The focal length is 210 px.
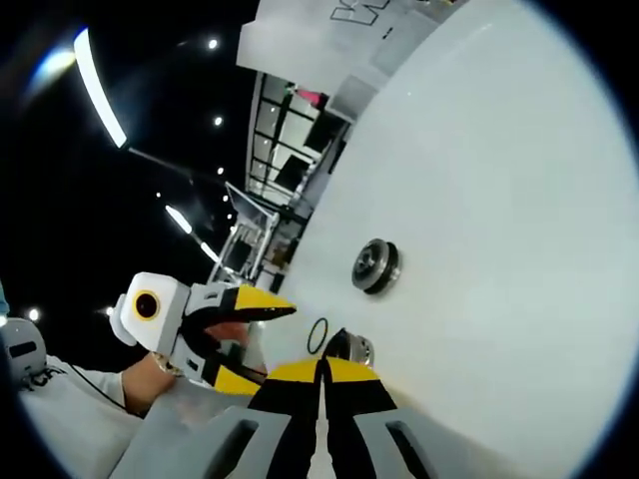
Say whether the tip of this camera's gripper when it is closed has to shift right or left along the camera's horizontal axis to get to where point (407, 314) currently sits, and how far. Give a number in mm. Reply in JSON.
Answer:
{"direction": "right", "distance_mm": 48}

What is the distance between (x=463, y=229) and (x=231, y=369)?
18.2 centimetres

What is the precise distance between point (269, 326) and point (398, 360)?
1.580ft

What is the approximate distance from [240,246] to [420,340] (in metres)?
3.83

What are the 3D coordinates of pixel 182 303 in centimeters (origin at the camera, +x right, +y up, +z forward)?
(-13.7, -4.7, 17.0)

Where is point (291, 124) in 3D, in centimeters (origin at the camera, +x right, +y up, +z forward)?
(-56.2, 237.2, 326.2)

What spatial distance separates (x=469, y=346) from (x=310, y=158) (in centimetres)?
437.0

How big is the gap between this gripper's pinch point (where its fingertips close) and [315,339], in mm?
108

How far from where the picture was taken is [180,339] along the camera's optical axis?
156mm

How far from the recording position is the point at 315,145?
131.09 inches

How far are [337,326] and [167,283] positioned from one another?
17.0cm

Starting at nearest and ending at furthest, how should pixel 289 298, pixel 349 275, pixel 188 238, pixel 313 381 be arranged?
pixel 313 381 → pixel 349 275 → pixel 289 298 → pixel 188 238

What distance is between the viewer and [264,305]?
13.9 centimetres

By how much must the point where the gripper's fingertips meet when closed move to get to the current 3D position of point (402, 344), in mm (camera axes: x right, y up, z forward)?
(43, 9, -16)

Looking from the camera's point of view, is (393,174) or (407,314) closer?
(407,314)

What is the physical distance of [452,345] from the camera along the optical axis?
79 mm

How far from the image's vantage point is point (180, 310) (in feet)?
0.54

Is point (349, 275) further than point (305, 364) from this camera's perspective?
Yes

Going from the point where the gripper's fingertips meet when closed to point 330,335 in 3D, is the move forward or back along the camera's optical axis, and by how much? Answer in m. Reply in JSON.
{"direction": "forward", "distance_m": 0.071}

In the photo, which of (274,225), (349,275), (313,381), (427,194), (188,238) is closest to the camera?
(313,381)

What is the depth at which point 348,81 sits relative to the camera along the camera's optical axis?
1.23 m

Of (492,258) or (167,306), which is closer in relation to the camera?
(492,258)

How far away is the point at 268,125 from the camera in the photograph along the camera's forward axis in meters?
3.38

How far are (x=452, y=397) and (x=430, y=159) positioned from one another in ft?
0.62

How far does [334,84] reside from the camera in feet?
5.94

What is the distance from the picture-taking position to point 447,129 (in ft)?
0.50

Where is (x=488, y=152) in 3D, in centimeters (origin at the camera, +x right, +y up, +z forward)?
(11.2, 6.9, 9.6)
